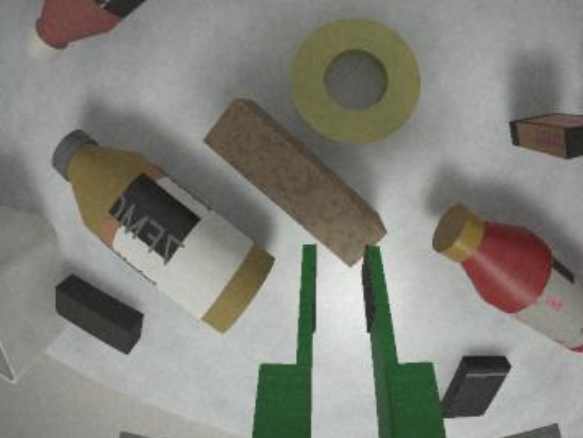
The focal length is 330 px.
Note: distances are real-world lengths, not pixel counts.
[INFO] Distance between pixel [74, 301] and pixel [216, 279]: 0.15 metres
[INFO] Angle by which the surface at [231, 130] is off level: 0°
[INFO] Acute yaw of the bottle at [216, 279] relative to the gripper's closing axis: 38°
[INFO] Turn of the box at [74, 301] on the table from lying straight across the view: 23°
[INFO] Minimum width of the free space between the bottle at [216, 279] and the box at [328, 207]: 0.03 metres
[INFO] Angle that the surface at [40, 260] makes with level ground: 90°
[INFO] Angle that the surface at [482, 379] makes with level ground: 0°
